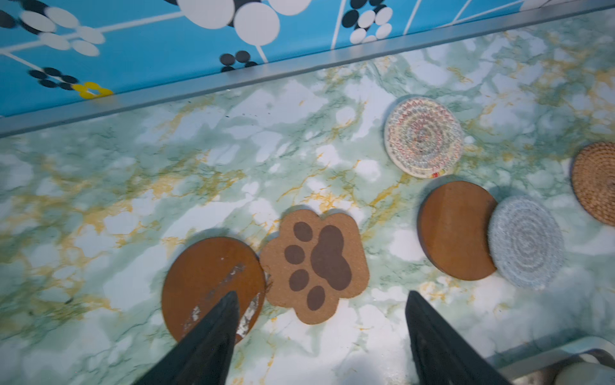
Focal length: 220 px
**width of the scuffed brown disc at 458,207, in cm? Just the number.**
8.6

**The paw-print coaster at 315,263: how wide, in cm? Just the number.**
11.2

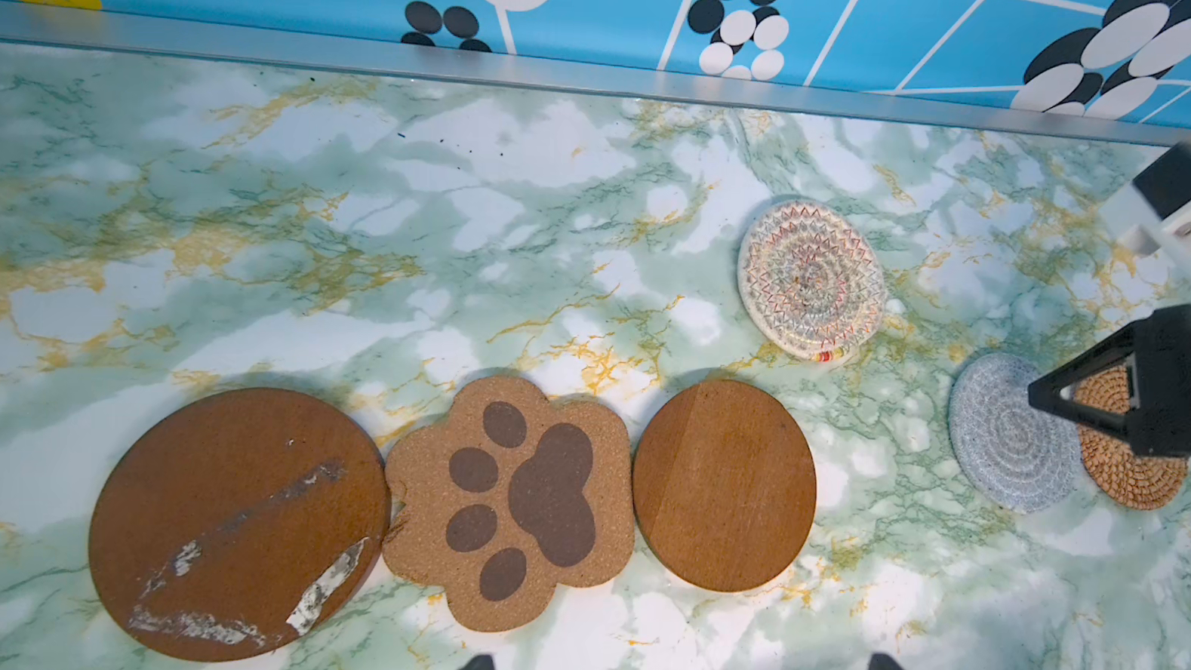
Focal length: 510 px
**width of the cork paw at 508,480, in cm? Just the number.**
11.4

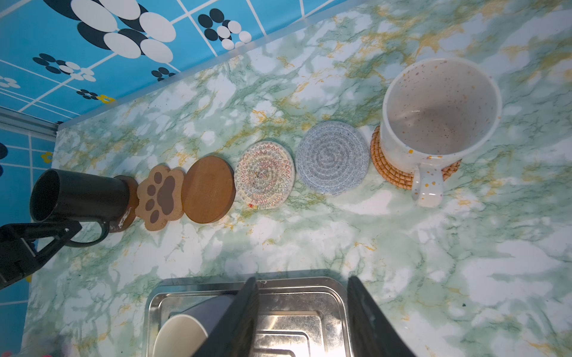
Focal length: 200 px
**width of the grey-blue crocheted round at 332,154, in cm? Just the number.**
10.5

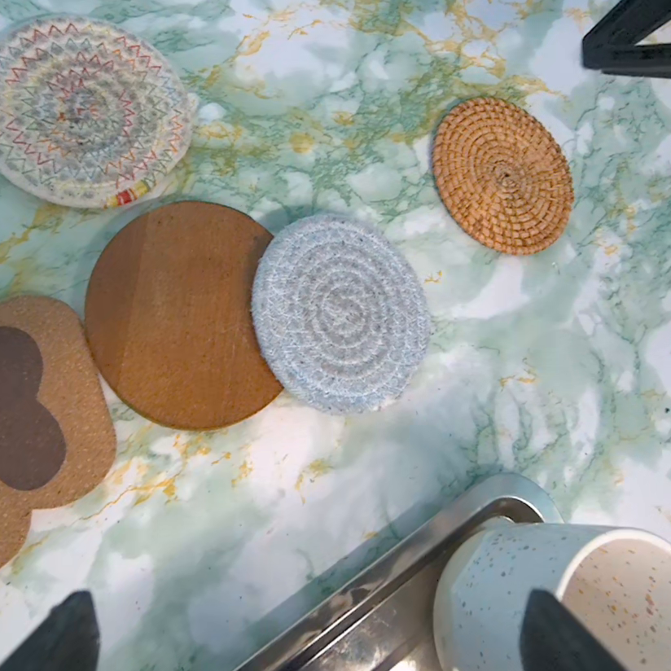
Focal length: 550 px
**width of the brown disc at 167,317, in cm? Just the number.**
7.9

